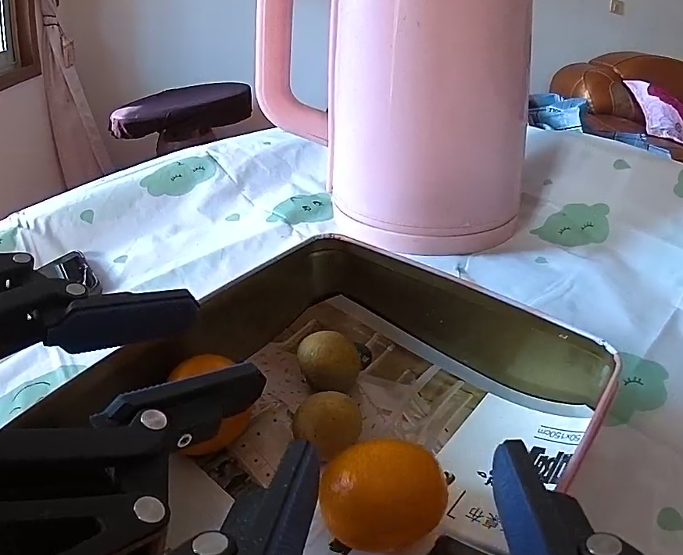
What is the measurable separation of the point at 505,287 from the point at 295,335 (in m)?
0.122

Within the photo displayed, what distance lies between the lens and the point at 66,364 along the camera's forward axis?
0.221m

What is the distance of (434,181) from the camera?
0.285 meters

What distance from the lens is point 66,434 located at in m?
0.095

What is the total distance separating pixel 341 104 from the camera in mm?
304

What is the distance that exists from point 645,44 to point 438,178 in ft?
9.585

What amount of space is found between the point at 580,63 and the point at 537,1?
0.424 m

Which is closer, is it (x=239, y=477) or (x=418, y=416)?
(x=239, y=477)

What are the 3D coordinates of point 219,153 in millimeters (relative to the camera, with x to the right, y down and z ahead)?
(-110, -111, 410)

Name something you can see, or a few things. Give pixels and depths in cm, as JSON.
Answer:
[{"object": "tin tray", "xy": [563, 338], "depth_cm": 16.4}, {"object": "pink kettle", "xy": [427, 88], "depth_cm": 26.1}, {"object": "orange", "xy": [383, 495], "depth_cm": 11.3}]

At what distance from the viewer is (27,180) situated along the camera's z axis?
1649mm

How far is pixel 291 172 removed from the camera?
41.1cm

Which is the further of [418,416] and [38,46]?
[38,46]

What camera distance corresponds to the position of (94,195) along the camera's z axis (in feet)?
1.166

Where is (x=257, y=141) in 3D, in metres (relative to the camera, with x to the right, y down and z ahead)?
(-0.080, -0.126, 0.432)

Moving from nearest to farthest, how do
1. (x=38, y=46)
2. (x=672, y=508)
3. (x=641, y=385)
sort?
(x=672, y=508) → (x=641, y=385) → (x=38, y=46)

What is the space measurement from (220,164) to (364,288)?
0.749ft

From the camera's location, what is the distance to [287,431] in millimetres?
185
